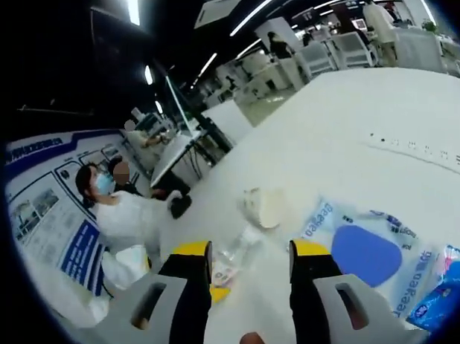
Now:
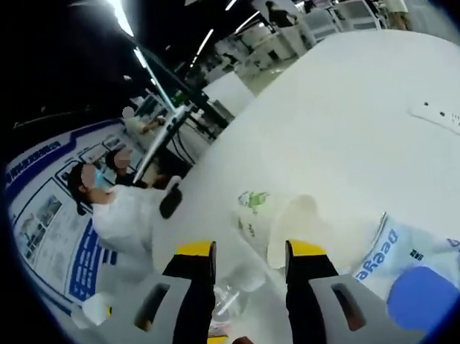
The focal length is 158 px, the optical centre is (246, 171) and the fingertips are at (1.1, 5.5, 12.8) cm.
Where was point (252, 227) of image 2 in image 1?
[253, 202]
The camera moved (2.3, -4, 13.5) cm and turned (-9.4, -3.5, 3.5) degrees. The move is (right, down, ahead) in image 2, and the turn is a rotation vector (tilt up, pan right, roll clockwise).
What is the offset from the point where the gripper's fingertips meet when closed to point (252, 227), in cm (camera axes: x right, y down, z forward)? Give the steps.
Same point in image 1: (253, 202)
Lens distortion: small
With the camera's turn undone = (253, 202) rotated by (9.4, 3.5, -3.5) degrees = (264, 175)
Parallax in y = 175 - 227 = -52 px
Pixels from centre = 175 - 171 = 4 px
Depth = (focal length × move down - pixels from centre × move ahead) / parallax = (158 × (-4) - 4 × 13.5) / (-52) = (-632 - 54) / (-52) = -686 / (-52) = 13.2 cm
Right of the camera ≈ 0.5 cm
Down from the camera ≈ 4.9 cm
Offset = (right, down, depth) - fingertips = (0.5, 4.9, 13.2) - (1.1, 5.5, 12.8) = (-0.6, -0.6, 0.4) cm
If I closed now, would that point be between the fingertips? yes
